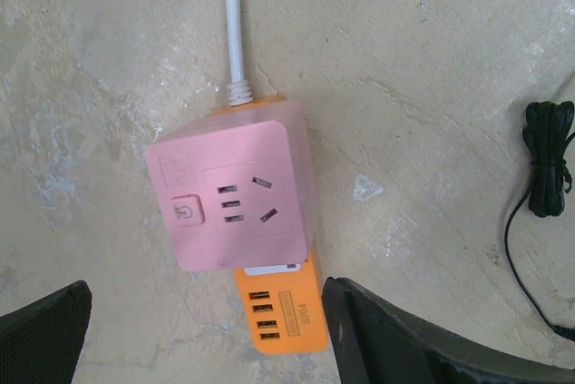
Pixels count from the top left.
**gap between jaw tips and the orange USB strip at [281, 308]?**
That's about 104 millimetres.

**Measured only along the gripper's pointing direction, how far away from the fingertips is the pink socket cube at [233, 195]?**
That'd be 29 millimetres.

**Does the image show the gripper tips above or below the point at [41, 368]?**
In the image, the gripper tips are above the point at [41, 368].

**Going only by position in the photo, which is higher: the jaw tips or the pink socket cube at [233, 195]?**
In the photo, the pink socket cube at [233, 195] appears higher than the jaw tips.

